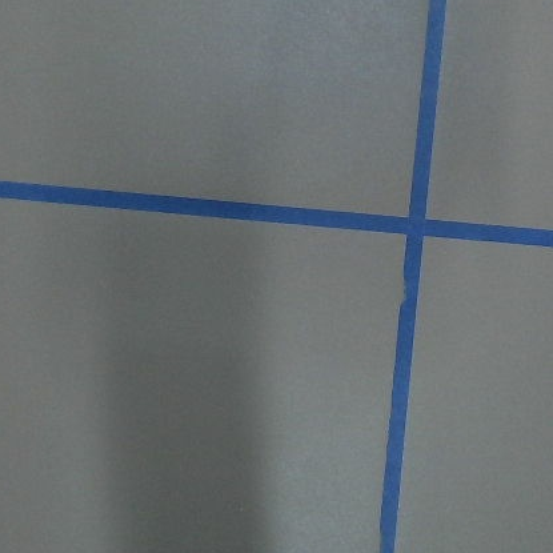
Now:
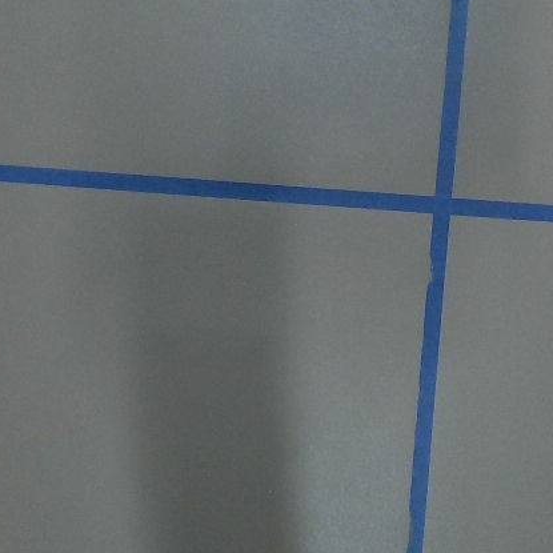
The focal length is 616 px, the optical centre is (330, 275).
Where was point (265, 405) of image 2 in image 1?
[238, 423]
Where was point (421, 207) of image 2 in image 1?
[395, 227]
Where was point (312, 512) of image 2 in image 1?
[283, 529]
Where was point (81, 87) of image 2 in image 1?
[56, 102]
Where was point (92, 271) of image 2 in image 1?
[65, 287]
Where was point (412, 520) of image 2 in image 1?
[382, 537]
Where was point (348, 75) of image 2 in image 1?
[324, 96]
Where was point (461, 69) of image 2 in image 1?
[436, 93]
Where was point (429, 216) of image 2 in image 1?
[403, 237]
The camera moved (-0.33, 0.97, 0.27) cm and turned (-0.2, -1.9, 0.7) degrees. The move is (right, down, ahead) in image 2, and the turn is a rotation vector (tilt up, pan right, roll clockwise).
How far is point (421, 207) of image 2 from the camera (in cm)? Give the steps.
In image 1: (395, 227)
Lens distortion: small
Without the rotation = (395, 227) rotated by (0.2, 1.9, -0.7) degrees = (415, 224)
Shift in y = 224 - 207 = 17 px
Pixels from centre = 224 - 275 = -51 px
Depth = (focal length * move down - pixels from centre * move ahead) / shift = (616 * 0.97 - (-51) * 0.27) / 17 = (597.52 - (-13.77)) / 17 = 611.29 / 17 = 36.0 cm
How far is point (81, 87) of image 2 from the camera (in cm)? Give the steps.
In image 1: (56, 102)
Lens distortion: small
Without the rotation = (56, 102) rotated by (0.2, 1.9, -0.7) degrees = (78, 105)
Shift in y = 105 - 87 = 18 px
Pixels from centre = 105 - 275 = -170 px
Depth = (focal length * move down - pixels from centre * move ahead) / shift = (616 * 0.97 - (-170) * 0.27) / 18 = (597.52 - (-45.9)) / 18 = 643.42 / 18 = 35.7 cm
